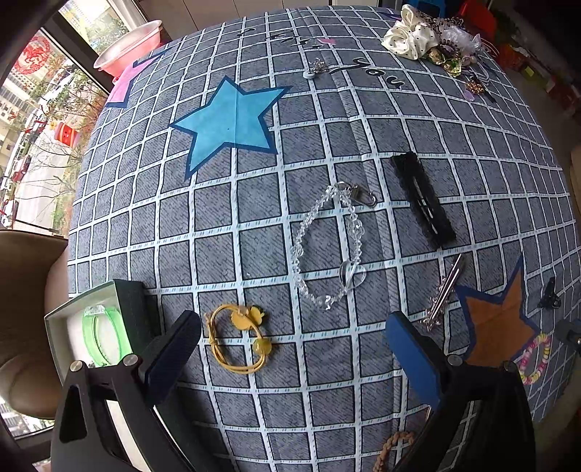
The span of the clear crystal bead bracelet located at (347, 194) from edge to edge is five centimetres.
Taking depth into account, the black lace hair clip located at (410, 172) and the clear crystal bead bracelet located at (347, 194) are six centimetres apart.
